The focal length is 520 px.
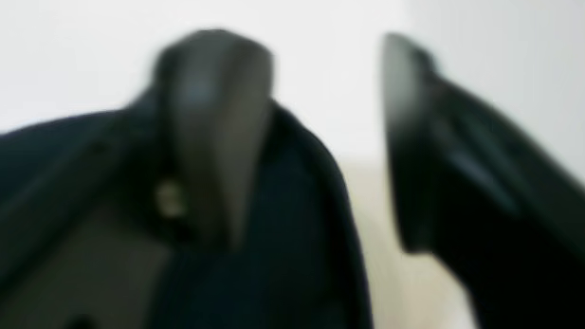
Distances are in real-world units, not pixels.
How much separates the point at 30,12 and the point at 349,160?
199 millimetres

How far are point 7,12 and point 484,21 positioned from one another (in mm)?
264

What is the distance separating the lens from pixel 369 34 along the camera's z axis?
26.4 cm

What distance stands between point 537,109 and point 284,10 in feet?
0.450

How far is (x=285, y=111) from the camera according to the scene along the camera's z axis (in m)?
0.254

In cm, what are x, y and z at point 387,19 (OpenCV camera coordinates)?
(5.0, -7.6, 26.6)

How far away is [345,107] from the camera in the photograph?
255 mm

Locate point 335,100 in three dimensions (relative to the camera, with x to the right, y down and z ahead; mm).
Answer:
(22, -32, 256)

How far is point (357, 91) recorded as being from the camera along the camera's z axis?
0.841ft

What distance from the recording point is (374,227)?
228 mm

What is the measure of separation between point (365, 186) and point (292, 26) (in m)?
0.095

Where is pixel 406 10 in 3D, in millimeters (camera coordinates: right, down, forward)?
(60, -81, 266)

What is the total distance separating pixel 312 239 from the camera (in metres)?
0.205

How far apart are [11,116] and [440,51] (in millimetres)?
224

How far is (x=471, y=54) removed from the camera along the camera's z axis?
0.255 m

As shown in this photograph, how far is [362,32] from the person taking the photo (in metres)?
0.265

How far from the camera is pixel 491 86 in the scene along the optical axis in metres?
0.250

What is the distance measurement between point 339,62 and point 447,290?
0.119 m
